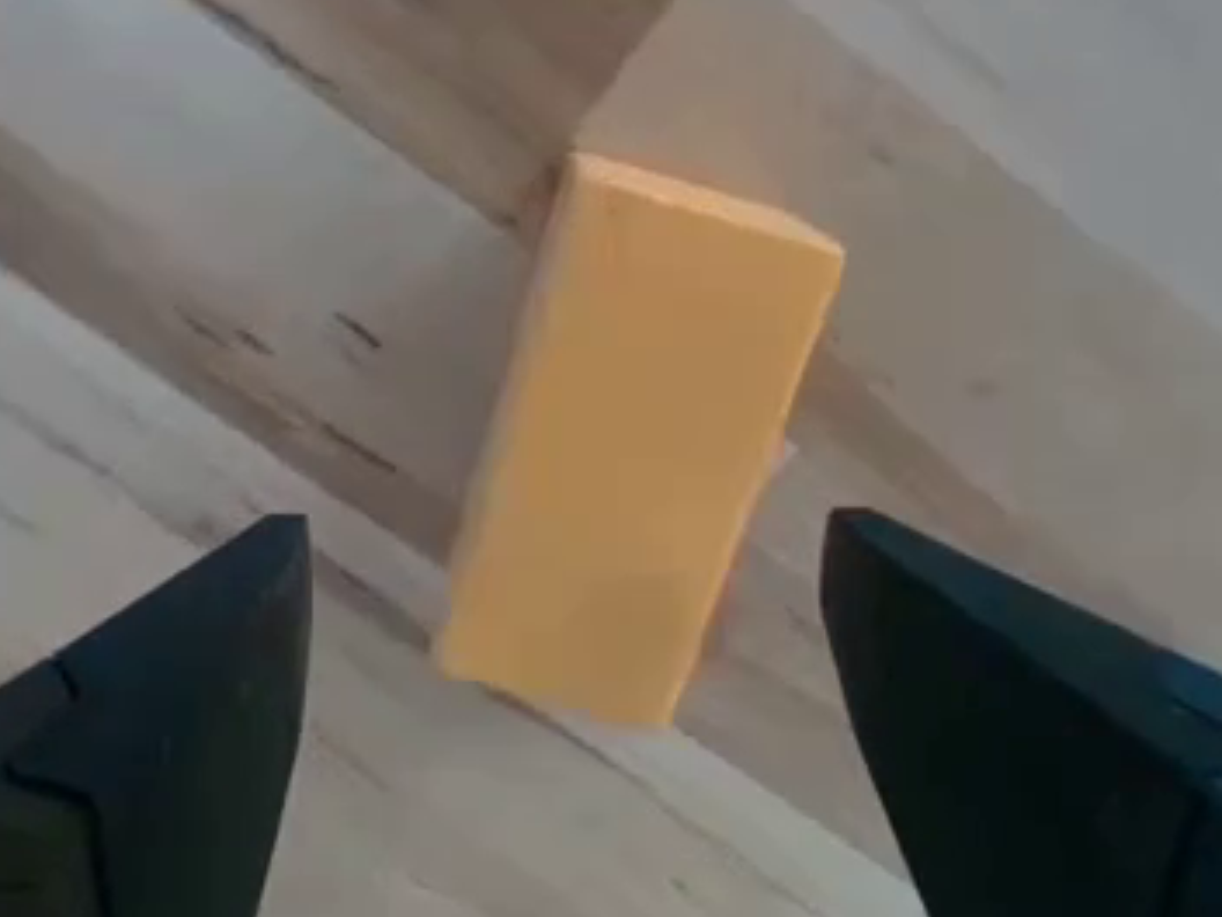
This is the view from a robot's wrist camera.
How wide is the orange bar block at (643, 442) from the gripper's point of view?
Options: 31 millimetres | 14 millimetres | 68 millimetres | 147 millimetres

31 millimetres

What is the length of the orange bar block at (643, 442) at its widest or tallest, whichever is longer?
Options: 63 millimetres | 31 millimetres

63 millimetres

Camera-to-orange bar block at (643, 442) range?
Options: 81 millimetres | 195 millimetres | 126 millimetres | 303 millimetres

126 millimetres

